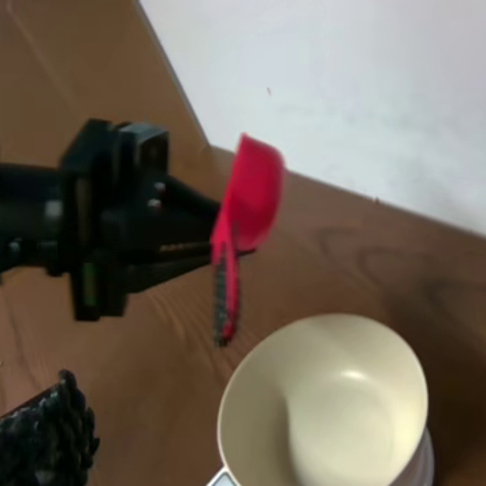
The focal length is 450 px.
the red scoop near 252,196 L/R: Left
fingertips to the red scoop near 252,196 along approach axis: 13.5 centimetres
